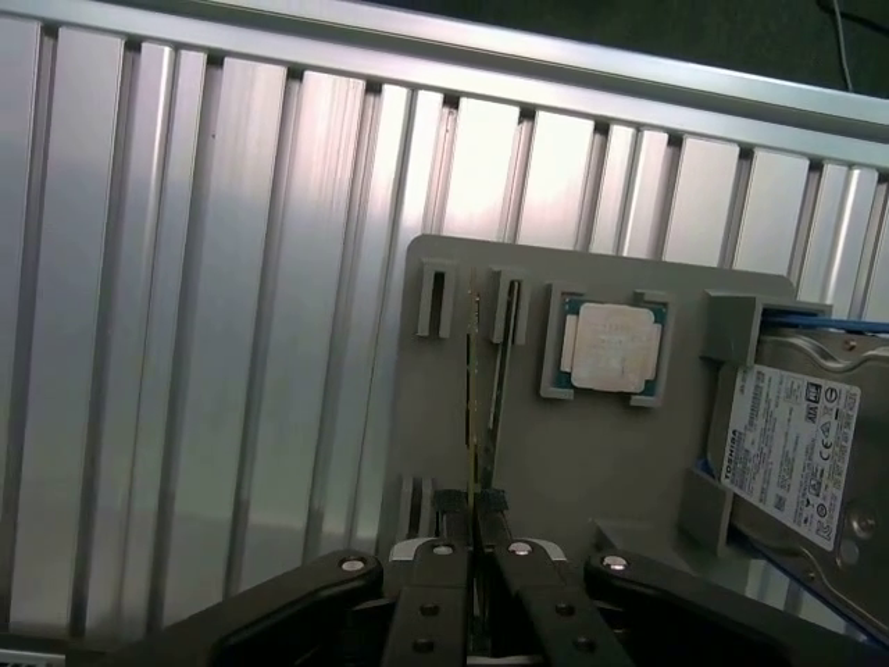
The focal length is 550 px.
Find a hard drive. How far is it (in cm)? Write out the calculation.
Location: (792, 445)
Edge pixels: (798, 330), (798, 578)
Span in pixels = 578 − 330 = 248 px
Real span ≈ 10.2 cm
Distance = focal length × real span ÷ span in pixels = 550 × 10.2 ÷ 248 = 22.6 cm
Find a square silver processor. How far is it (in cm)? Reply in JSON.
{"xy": [611, 349], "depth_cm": 27.2}
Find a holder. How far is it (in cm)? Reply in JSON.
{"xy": [582, 473], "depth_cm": 28.9}
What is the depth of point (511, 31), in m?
0.277
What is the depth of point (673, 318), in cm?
27.5
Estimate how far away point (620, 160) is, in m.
0.285
